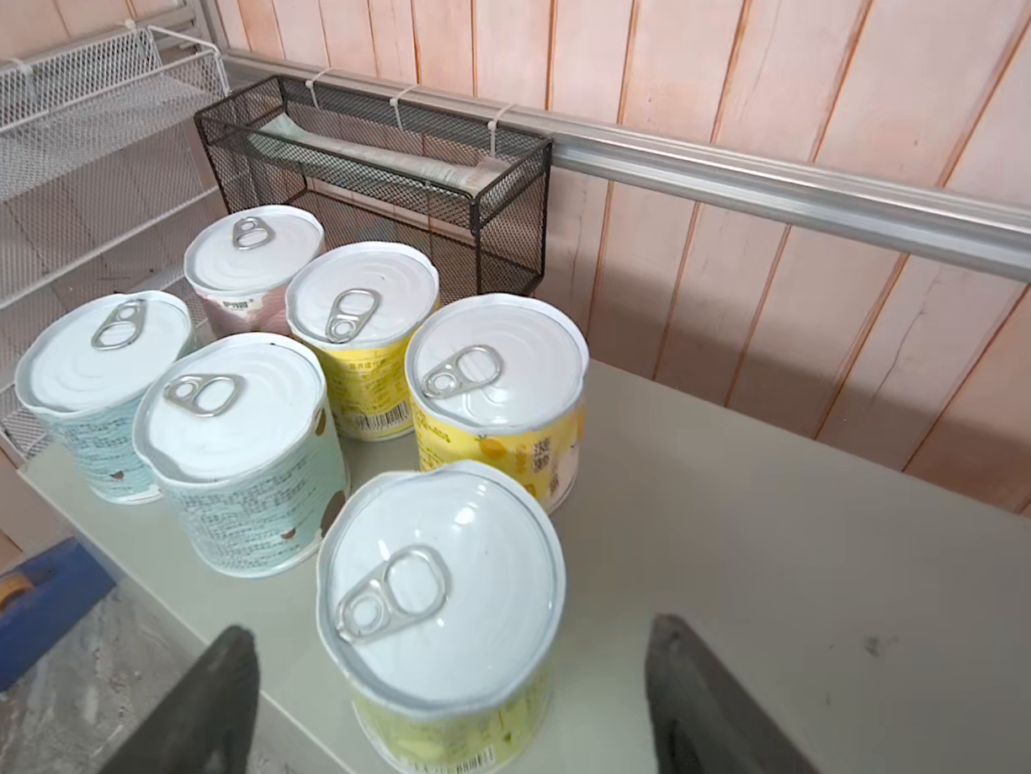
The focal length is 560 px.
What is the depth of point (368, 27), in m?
0.56
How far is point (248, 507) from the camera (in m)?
0.21
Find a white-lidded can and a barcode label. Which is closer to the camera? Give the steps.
White-lidded can: at (439, 557), depth ≈ 17.3 cm
Barcode label: at (372, 424), depth ≈ 27.5 cm
Depths: 17.3 < 27.5
Closer to the camera: white-lidded can
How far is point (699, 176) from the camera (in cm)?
41.2
